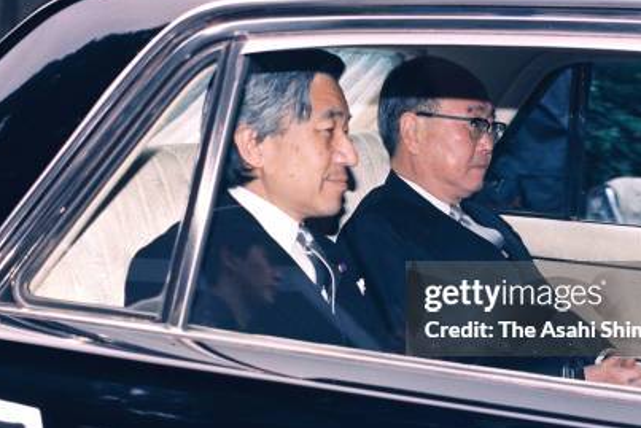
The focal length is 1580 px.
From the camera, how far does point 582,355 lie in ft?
8.74

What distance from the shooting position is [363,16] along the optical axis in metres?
2.31

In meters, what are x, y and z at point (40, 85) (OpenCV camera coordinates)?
(-0.45, -0.21, 2.55)

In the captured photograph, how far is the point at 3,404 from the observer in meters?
2.35

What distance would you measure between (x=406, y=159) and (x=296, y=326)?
2.71 feet

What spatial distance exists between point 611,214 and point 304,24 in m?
2.26

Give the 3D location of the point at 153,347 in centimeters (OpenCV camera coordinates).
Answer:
(-25, 20, 232)

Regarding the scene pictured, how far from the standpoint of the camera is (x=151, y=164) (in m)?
2.51

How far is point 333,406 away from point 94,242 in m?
0.55

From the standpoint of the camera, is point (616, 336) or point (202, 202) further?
point (616, 336)

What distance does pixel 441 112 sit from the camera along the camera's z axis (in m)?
3.07

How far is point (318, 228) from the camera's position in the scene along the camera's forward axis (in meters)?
2.77

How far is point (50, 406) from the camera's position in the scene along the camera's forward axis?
7.58 ft

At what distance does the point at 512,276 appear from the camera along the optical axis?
273 centimetres

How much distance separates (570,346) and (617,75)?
77.4 inches

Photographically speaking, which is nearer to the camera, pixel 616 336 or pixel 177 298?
pixel 177 298

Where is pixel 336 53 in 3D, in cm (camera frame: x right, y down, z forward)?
(3, -26, 254)

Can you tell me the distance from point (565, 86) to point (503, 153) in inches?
10.3

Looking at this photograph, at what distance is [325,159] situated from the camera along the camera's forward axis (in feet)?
8.96

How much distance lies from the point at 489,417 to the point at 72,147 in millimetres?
813
